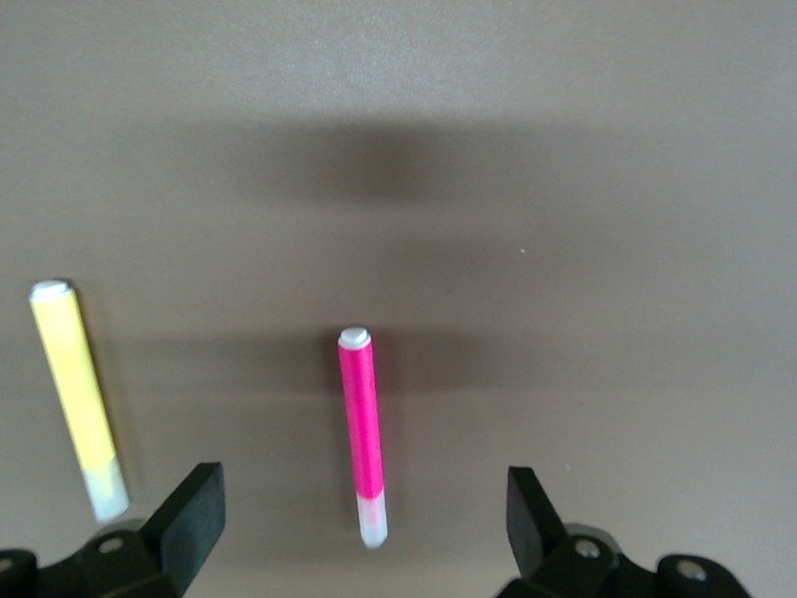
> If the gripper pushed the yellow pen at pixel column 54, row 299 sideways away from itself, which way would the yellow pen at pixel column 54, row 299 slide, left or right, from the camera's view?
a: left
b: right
a: left
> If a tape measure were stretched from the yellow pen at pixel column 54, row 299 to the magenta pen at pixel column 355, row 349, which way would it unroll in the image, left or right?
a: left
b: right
b: right
